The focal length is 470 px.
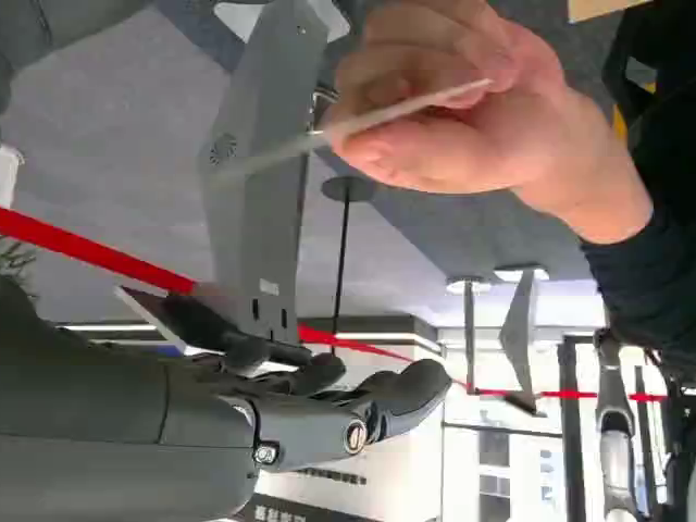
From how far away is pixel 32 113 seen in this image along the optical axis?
2.005 meters

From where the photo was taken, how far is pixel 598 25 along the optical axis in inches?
53.56

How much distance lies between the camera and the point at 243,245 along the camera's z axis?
1032 mm

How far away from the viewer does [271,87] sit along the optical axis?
1168mm

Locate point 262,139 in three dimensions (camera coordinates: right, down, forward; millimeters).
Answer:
(-210, -295, 1134)

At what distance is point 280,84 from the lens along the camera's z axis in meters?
1.200

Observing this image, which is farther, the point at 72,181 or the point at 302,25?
the point at 72,181

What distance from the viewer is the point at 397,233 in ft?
9.597

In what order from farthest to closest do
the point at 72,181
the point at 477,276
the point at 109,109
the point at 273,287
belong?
the point at 477,276 → the point at 72,181 → the point at 109,109 → the point at 273,287

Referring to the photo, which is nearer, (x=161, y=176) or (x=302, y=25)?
(x=302, y=25)

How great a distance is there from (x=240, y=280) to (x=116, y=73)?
122.1 cm

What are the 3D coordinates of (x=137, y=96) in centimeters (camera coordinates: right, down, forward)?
(-85.6, -67.1, 184.2)

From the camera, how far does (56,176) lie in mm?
2587

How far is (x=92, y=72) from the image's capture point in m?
1.713

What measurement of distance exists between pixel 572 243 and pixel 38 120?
114.75 inches

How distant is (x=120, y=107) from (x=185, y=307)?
4.391 ft

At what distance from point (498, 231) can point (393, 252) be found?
0.746m

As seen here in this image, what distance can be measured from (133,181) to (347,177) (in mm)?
1243

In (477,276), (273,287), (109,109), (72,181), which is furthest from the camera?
(477,276)

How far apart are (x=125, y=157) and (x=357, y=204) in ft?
4.078

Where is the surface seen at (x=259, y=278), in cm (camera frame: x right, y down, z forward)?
(-20.3, 4.1, 105.7)

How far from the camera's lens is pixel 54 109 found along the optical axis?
1959 mm
